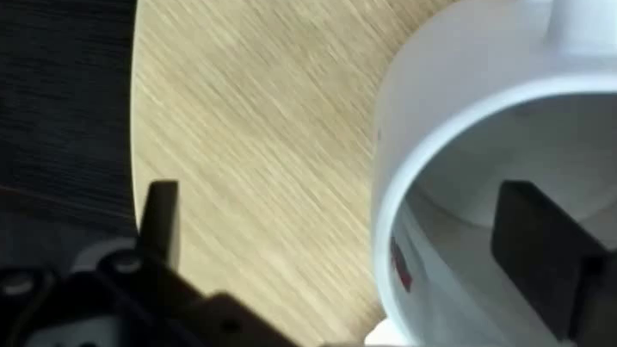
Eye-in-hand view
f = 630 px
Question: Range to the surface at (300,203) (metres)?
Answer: 0.268 metres

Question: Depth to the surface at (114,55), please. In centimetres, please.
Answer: 107.4 centimetres

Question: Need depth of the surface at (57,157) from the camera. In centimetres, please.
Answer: 118.1 centimetres

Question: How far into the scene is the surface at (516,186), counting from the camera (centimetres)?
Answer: 16.2 centimetres

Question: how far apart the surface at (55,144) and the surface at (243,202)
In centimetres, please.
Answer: 101.1 centimetres

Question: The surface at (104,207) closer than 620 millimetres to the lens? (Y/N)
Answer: N

